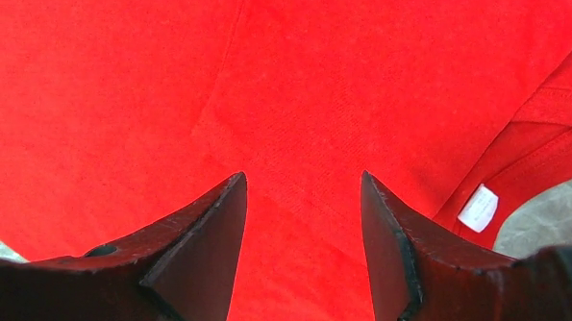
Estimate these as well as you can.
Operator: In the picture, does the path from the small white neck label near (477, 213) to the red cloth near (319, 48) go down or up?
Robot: Up
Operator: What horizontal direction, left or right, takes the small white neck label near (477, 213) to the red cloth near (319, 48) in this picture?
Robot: Left
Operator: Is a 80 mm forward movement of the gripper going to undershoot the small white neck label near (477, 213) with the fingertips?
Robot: No
